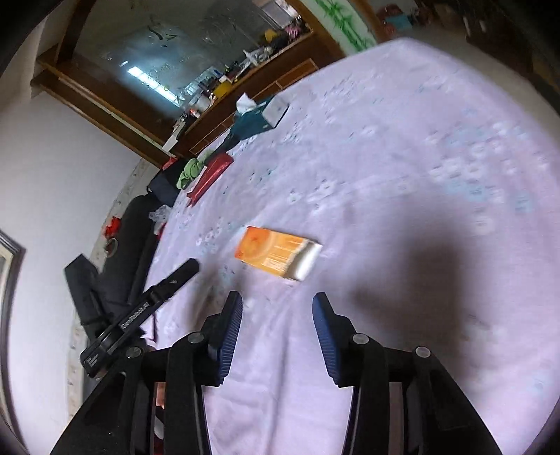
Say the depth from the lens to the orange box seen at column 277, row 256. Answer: The camera is 8.4 inches from the orange box seen at column 277, row 256.
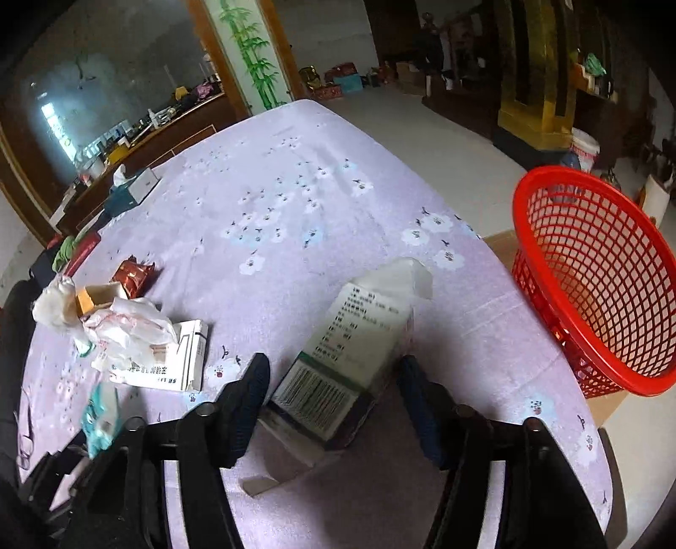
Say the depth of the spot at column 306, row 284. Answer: The camera is 6.9 inches from the spot at column 306, row 284.
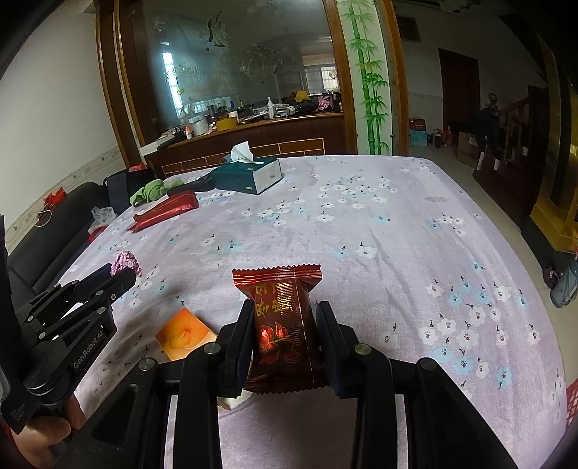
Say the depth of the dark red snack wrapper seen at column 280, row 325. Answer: The camera is 4.0 inches from the dark red snack wrapper seen at column 280, row 325.
